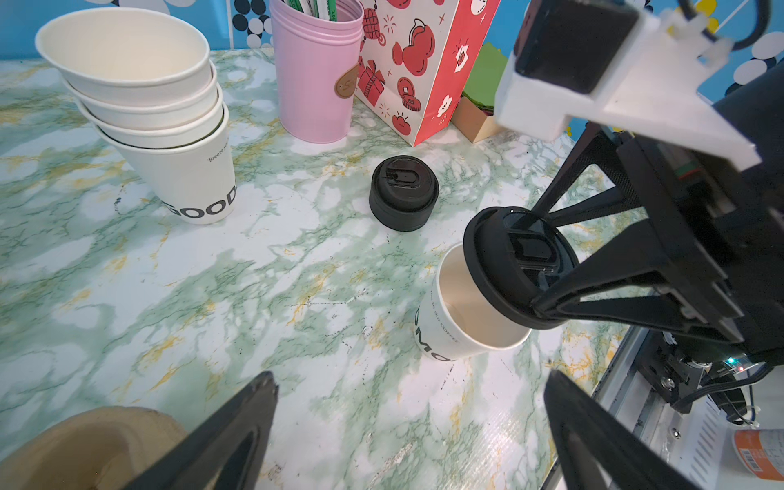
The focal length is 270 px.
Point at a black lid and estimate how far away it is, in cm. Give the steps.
Pixel: (404, 184)
Edges: (388, 227), (416, 158)
Size in the image = sqrt((416 - 388)^2 + (227 - 158)^2) = 74 px
True size: about 9.3 cm
Depth = focal length * true size / size in the image = 270 * 9.3 / 74 = 33.9 cm
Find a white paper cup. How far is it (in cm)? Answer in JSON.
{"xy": [466, 337], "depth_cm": 19.9}
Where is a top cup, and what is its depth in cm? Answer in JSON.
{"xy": [132, 56], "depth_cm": 21.3}
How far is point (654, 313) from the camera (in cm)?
13.6
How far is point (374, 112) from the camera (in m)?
0.482
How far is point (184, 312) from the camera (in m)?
0.251
